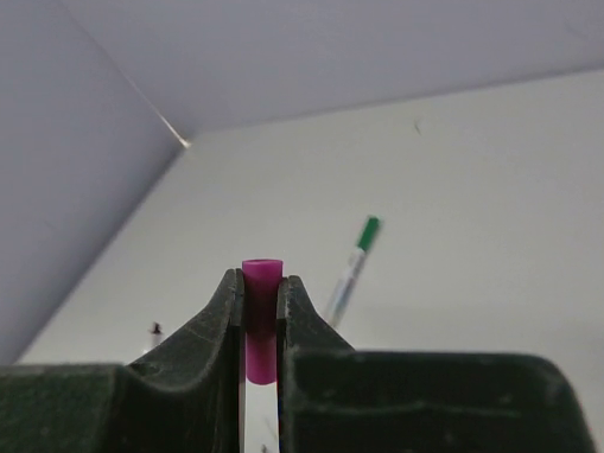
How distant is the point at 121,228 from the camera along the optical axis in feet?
2.600

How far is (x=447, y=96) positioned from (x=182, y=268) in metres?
0.411

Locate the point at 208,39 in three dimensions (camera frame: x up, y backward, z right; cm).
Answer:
(28.1, -69.6, -14.1)

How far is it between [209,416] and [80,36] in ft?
2.850

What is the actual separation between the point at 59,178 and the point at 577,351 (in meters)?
0.752

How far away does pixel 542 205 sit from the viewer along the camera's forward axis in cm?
41.9

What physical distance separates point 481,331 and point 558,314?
2.19 inches

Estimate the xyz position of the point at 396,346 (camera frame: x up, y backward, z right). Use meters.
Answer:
(-0.101, -0.393, 0.079)

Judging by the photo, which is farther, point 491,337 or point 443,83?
point 443,83

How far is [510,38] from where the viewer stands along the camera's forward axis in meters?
0.515

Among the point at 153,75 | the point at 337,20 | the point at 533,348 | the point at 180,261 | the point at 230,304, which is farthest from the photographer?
the point at 153,75

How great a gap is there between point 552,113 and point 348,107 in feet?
0.941

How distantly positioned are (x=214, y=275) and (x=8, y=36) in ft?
1.645

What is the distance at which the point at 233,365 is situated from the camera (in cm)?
10.1

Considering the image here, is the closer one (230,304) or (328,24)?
(230,304)

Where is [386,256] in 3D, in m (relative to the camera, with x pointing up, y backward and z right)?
(-0.030, -0.465, 0.083)

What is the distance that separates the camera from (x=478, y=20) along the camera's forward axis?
0.515 m

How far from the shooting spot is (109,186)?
0.828 meters

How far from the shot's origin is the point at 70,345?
2.056 feet

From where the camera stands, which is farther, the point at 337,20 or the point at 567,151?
the point at 337,20

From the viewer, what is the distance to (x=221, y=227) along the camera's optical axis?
2.114ft

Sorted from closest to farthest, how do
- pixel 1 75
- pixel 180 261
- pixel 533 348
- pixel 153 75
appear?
1. pixel 533 348
2. pixel 180 261
3. pixel 1 75
4. pixel 153 75

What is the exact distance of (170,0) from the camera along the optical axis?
66.3 cm
